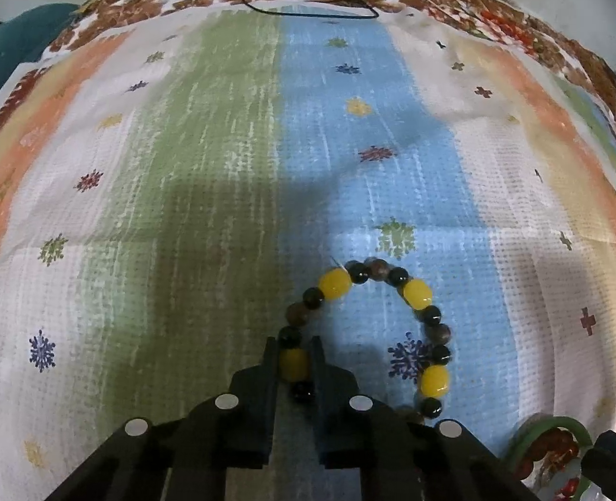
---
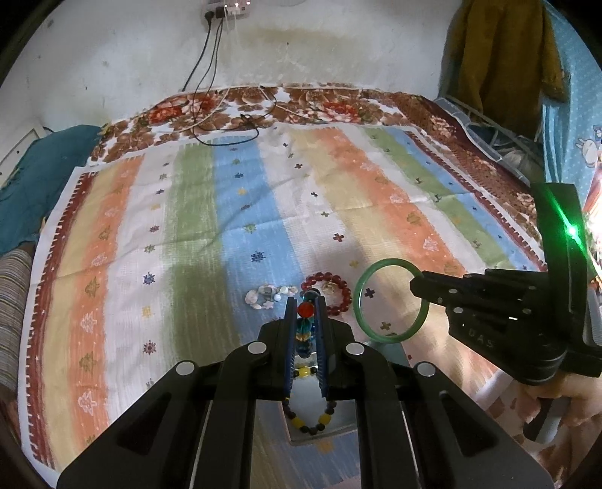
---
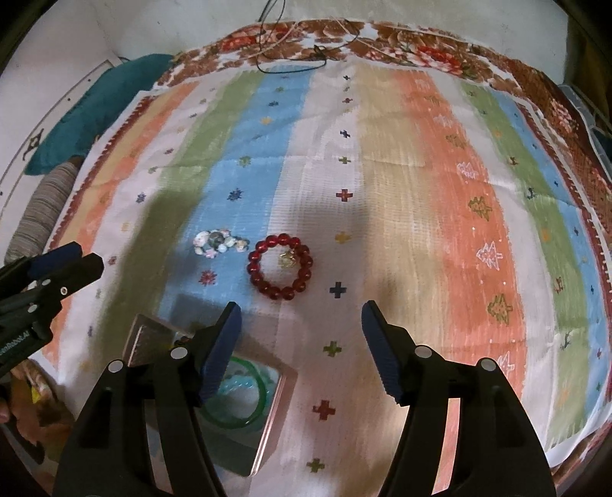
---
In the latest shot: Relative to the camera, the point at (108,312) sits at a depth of 23 cm.
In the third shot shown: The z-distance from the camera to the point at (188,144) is 37 cm.
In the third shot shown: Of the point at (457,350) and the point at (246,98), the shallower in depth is the point at (457,350).
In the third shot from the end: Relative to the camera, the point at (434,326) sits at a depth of 12 cm.
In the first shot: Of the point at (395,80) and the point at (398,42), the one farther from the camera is the point at (398,42).
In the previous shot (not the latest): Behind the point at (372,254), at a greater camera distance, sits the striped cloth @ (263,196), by 7 cm.
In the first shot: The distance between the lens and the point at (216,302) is 12 cm.
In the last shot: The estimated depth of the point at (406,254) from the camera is 23 cm.
